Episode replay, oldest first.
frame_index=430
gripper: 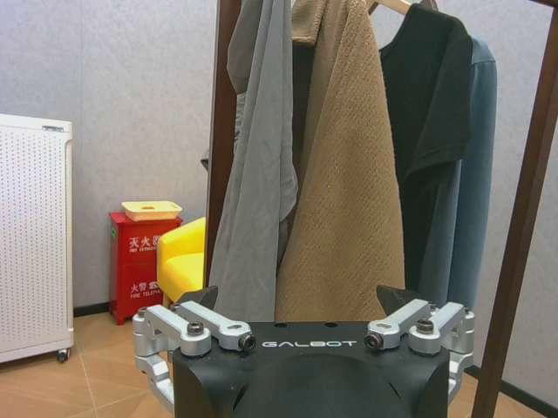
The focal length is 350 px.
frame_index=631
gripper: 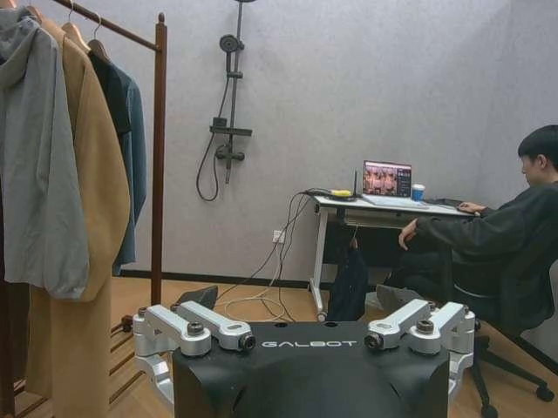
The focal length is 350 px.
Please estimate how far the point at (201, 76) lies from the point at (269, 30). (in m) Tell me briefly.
approx 0.53 m

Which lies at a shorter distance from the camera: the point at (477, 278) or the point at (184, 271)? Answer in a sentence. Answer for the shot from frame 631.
It looks like the point at (477, 278) is nearer.

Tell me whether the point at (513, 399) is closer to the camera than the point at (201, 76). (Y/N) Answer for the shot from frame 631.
Y.

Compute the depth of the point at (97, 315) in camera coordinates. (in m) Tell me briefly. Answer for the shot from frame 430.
Around 2.07 m.

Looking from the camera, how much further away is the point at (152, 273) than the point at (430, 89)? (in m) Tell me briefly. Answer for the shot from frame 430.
About 1.52 m further away.

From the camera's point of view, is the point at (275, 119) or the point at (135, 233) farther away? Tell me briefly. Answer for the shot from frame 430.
The point at (135, 233), I'd say.

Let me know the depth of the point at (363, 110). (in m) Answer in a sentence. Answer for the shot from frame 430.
The camera is 0.38 m from the point at (363, 110).

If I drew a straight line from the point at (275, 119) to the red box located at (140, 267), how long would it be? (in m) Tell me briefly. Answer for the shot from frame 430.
Best guess: 1.82 m.

